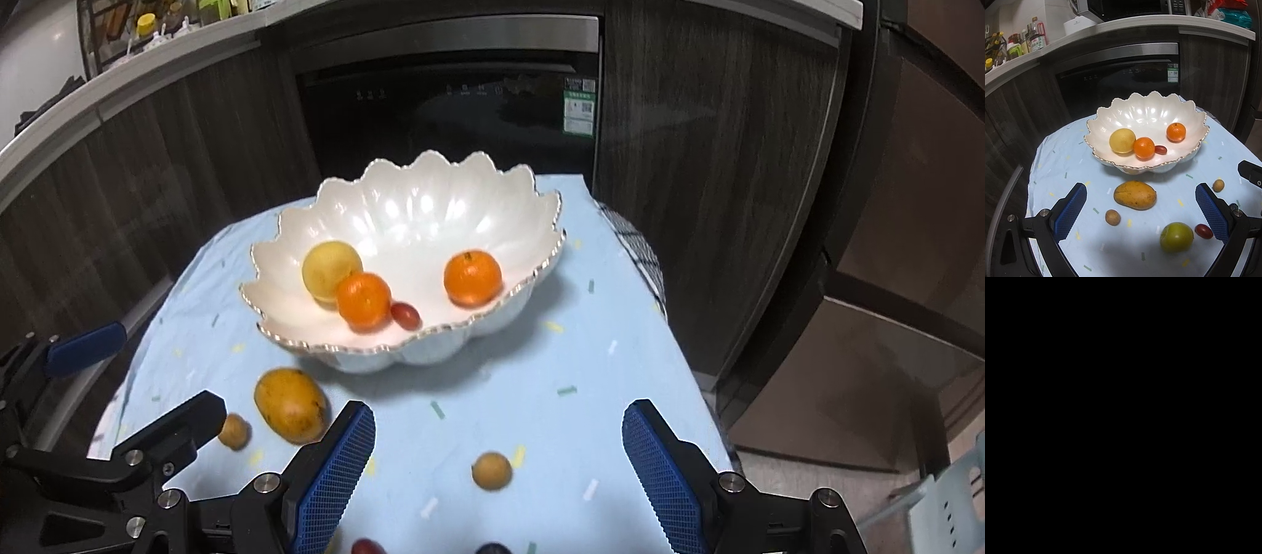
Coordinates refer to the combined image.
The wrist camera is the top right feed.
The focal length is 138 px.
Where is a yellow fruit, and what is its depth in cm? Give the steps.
Location: (1122, 140)
Edges: (1109, 140), (1135, 140)
Size in pixels = 1135 - 1109 = 26 px
Physical size ≈ 5.8 cm
Depth = focal length · physical size / size in pixels = 138 · 5.8 / 26 = 30.8 cm
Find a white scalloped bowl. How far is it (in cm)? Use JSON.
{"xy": [1160, 109], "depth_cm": 39.9}
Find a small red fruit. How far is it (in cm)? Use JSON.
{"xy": [1160, 149], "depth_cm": 29.8}
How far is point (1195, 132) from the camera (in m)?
0.30
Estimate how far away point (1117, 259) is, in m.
0.16
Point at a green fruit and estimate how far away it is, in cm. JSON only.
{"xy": [1176, 237], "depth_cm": 14.5}
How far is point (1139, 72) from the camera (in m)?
0.52
